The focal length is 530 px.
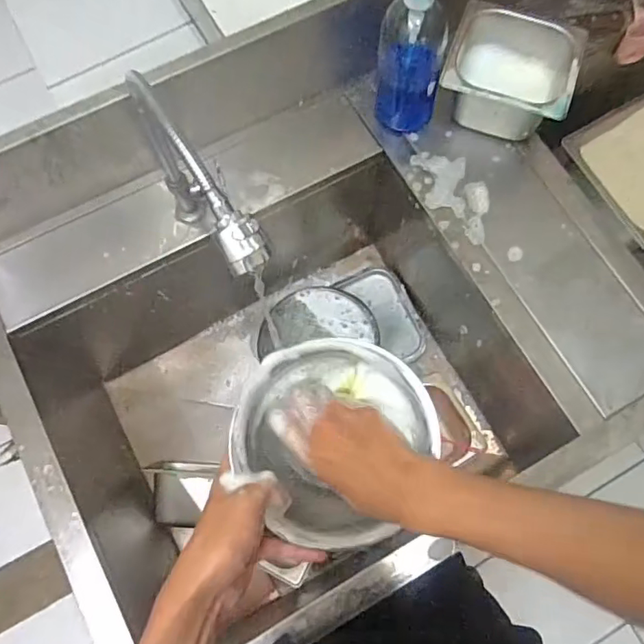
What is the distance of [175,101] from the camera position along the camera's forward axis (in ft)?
2.581

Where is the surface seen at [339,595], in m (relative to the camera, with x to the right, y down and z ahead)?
(0.022, 0.333, 0.621)

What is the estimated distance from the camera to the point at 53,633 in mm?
1390

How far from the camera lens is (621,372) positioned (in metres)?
0.694

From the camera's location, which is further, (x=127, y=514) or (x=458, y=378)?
(x=458, y=378)

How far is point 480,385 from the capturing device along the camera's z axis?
0.985m

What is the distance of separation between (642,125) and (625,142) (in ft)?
0.140

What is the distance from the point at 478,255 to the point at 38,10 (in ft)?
3.299

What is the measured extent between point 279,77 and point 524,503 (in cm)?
73.2

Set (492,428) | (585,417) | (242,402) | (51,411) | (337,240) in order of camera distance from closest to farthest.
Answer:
(242,402)
(585,417)
(51,411)
(492,428)
(337,240)

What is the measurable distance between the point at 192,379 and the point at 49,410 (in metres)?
0.327

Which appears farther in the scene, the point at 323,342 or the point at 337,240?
the point at 337,240

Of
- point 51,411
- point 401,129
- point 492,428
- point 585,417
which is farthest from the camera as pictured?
point 492,428

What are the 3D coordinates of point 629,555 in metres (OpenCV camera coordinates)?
(0.201, 0.153, 0.326)

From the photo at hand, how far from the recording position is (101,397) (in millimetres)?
1025

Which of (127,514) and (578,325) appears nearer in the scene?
(578,325)

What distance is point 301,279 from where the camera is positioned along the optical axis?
1105 millimetres

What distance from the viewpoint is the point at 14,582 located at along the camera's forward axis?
1494 mm

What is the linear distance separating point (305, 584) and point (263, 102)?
76.2cm

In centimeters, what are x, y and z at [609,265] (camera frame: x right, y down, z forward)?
(42.3, -8.3, 76.6)

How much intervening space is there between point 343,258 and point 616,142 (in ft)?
2.151

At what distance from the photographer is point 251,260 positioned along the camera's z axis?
0.510 meters

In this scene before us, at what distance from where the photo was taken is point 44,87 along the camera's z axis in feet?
3.667
